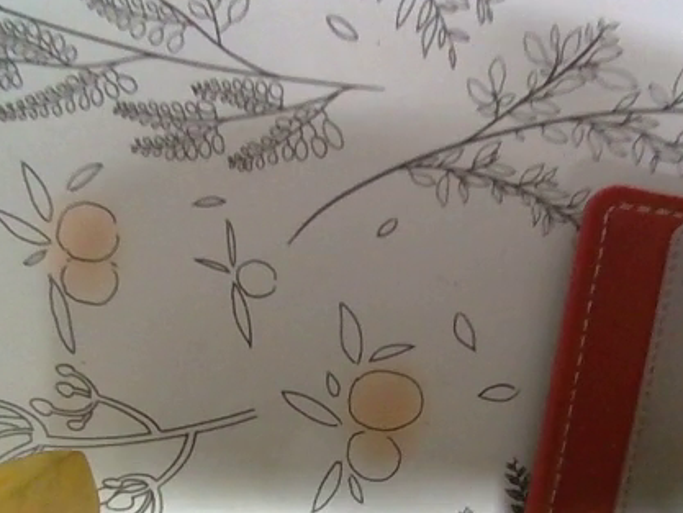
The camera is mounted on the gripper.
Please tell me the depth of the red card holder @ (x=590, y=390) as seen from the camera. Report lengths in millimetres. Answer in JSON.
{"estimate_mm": 106}
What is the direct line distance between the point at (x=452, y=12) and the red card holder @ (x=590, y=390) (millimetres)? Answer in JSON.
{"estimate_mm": 68}
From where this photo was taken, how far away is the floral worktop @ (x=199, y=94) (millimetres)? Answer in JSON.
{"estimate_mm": 108}
